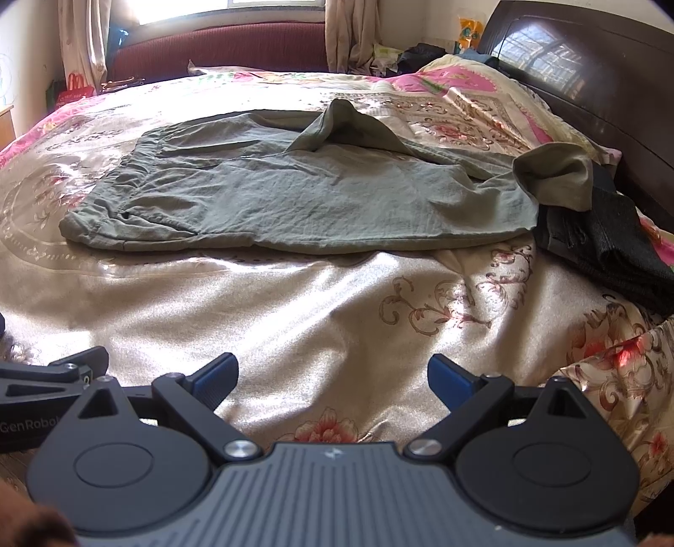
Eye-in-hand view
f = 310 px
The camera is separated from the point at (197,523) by 34 mm.
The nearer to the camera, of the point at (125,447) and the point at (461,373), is the point at (125,447).
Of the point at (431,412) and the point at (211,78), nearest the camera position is the point at (431,412).
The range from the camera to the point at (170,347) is 176 mm.
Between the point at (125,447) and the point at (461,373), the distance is 105 mm.
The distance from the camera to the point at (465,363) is 187 mm.
